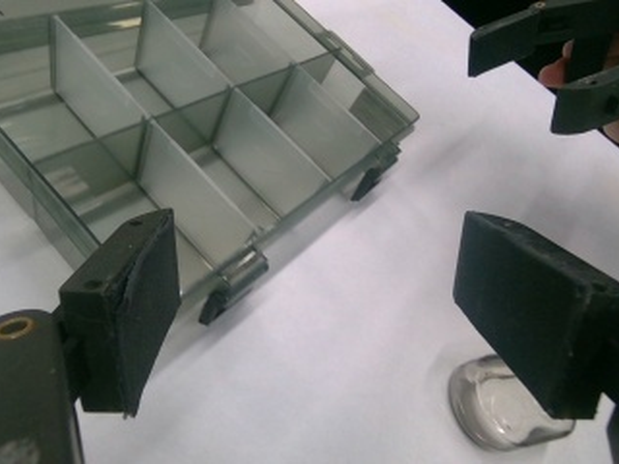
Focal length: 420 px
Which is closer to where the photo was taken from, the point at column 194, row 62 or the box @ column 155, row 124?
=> The box @ column 155, row 124.
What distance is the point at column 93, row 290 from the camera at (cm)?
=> 5.9 centimeters.
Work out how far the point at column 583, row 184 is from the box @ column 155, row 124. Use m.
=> 0.385 meters.
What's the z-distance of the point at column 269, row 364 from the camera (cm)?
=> 17.2 centimeters.
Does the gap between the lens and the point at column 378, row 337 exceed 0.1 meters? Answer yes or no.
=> Yes.
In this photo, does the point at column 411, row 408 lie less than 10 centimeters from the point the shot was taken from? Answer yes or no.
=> No.
